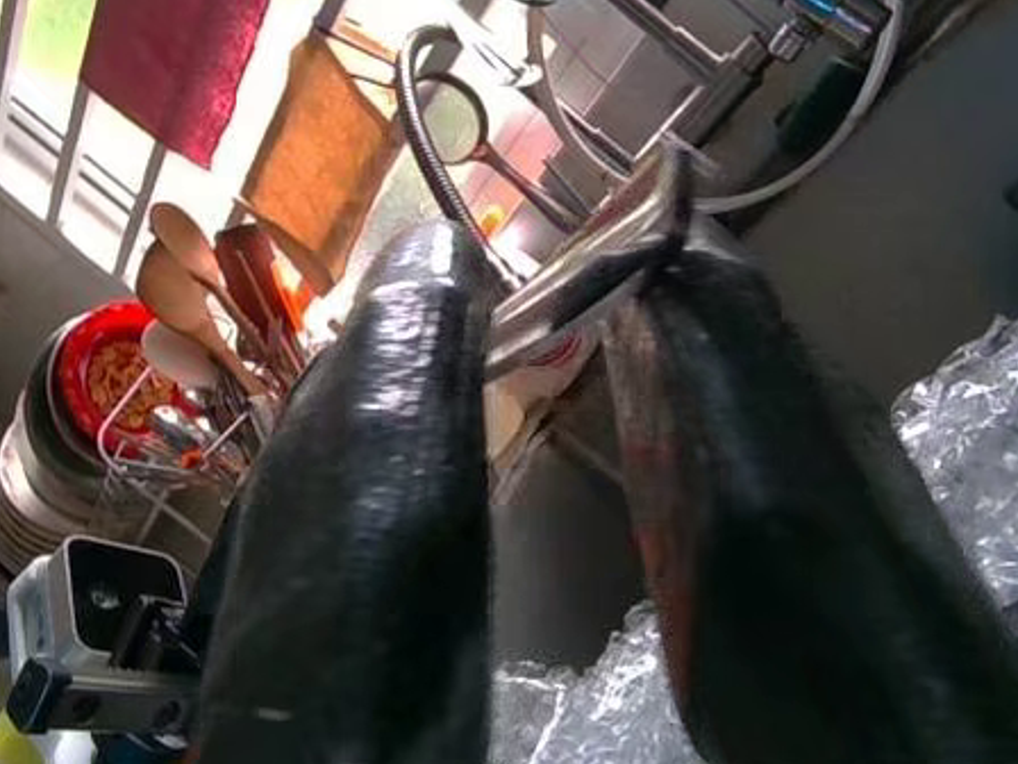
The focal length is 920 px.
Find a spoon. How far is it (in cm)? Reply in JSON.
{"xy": [169, 292], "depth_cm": 83.1}
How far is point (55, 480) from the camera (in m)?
0.853
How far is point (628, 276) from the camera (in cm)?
8.1
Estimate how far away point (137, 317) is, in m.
0.874
